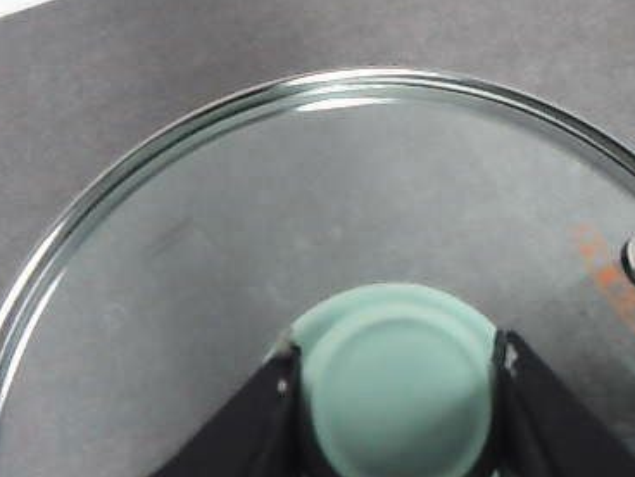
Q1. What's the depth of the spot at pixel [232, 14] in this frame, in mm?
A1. ~479 millimetres

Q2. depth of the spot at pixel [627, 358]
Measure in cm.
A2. ~36.8 centimetres

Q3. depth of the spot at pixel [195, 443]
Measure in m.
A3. ~0.093 metres

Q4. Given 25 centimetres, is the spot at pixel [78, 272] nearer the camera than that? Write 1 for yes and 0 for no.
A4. 1

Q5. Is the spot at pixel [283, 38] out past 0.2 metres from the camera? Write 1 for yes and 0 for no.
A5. 1

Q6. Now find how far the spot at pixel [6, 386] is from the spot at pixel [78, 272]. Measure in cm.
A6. ~2.4 centimetres

